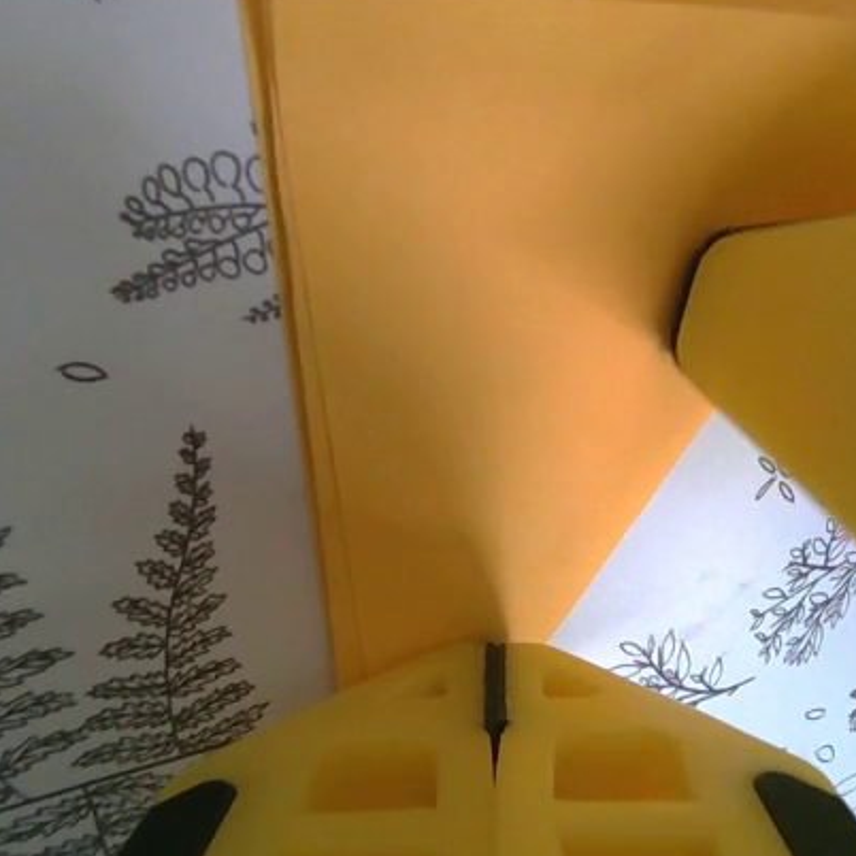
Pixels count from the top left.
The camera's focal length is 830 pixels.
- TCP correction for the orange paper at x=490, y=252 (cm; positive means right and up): -0.1, 4.9
